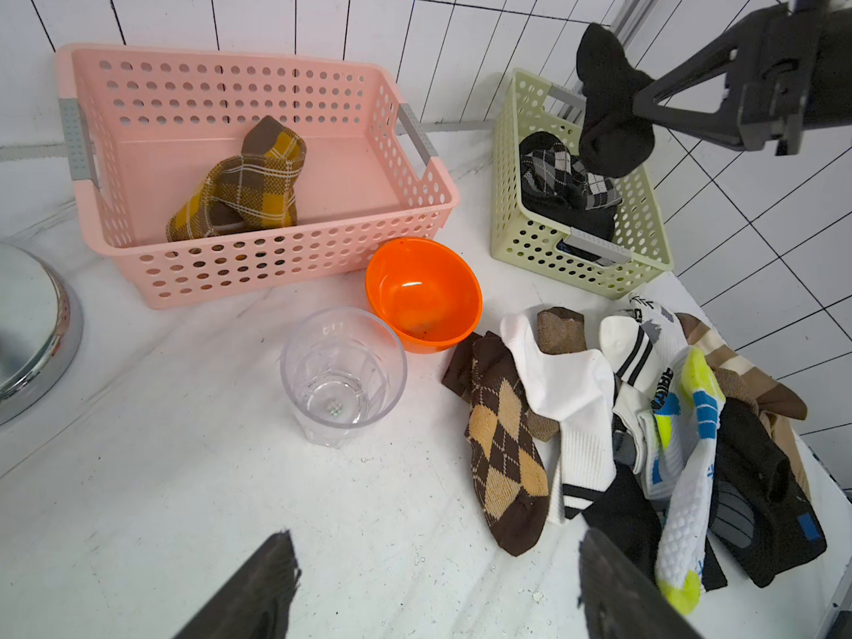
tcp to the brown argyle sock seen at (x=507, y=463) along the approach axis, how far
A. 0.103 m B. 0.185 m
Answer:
B
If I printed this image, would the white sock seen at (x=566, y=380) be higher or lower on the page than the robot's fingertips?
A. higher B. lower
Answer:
A
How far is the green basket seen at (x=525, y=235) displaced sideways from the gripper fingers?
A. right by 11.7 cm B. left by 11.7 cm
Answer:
A
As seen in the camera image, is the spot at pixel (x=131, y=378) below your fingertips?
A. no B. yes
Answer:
A
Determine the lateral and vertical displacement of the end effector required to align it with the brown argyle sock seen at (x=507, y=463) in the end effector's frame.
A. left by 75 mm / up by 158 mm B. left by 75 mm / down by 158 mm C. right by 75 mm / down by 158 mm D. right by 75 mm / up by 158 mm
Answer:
C
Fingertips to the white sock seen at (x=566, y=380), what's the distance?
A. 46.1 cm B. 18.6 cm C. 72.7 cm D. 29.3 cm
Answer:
D
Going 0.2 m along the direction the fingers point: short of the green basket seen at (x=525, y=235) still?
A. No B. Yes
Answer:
B
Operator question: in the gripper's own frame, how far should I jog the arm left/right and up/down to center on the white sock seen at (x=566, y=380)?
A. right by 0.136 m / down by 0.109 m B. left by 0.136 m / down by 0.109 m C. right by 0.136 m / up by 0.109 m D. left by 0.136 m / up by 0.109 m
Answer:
A
